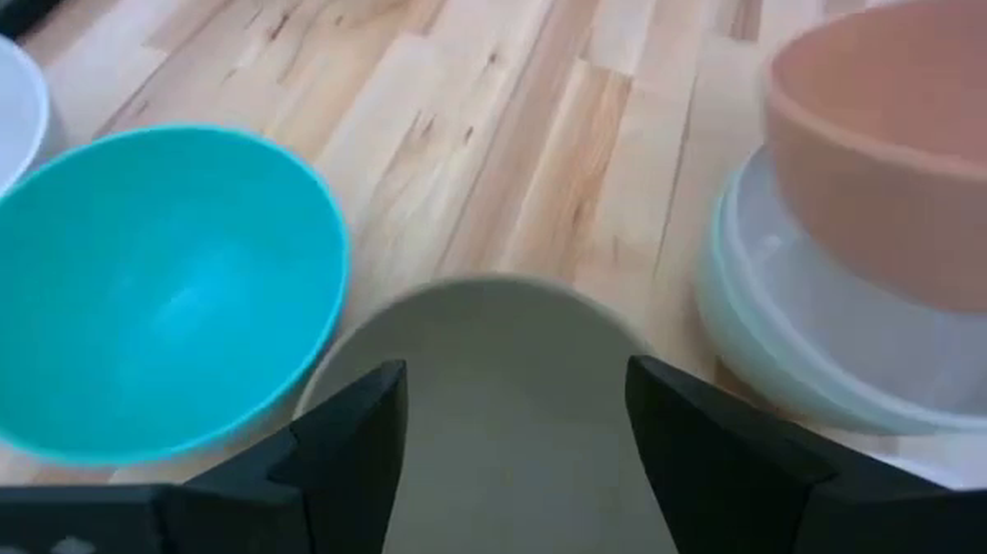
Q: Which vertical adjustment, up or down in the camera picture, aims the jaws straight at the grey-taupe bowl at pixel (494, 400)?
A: Down.
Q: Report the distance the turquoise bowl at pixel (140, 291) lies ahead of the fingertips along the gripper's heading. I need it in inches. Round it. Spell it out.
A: Six inches.
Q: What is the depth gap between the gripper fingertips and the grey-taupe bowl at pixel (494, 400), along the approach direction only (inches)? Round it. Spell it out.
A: Five inches.
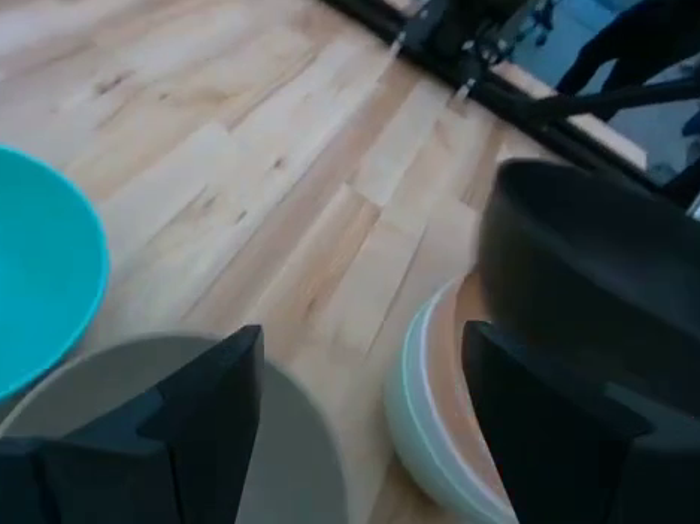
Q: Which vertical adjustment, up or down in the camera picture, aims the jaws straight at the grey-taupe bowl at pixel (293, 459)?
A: Down.
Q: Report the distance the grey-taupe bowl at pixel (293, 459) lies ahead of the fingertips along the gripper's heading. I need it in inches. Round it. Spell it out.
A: Four inches.
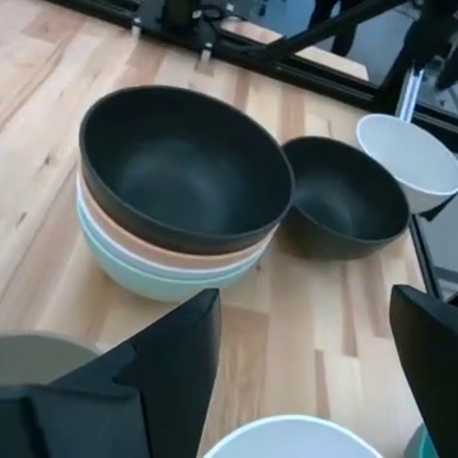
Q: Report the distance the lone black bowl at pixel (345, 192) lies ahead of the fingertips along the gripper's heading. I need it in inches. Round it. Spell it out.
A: Fifteen inches.
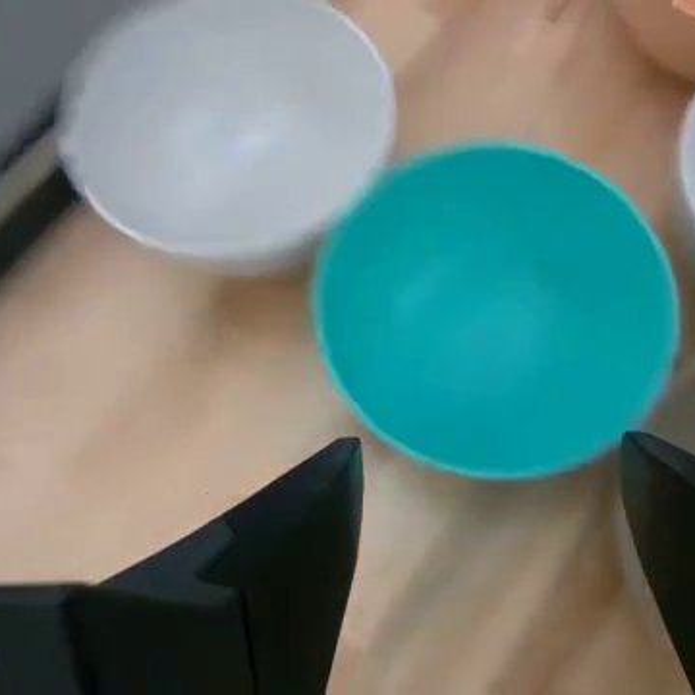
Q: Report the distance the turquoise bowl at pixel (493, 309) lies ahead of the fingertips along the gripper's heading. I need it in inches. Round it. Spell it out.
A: Eight inches.
